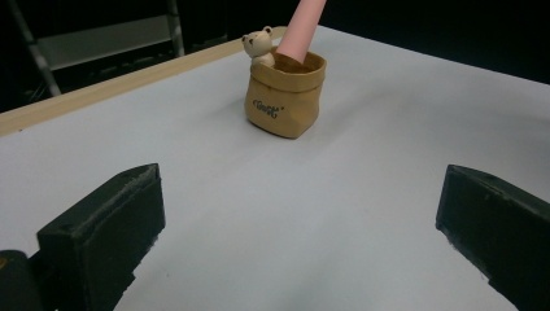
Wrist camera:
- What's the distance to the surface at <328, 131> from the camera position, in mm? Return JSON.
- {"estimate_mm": 333}
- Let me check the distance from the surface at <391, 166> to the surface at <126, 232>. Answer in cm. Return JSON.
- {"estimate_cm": 27.5}
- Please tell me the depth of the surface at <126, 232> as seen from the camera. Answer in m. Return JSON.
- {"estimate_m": 0.066}
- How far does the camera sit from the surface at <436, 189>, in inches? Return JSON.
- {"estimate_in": 10.7}
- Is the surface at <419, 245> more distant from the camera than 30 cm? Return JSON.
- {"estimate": false}
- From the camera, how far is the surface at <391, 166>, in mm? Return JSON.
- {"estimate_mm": 292}
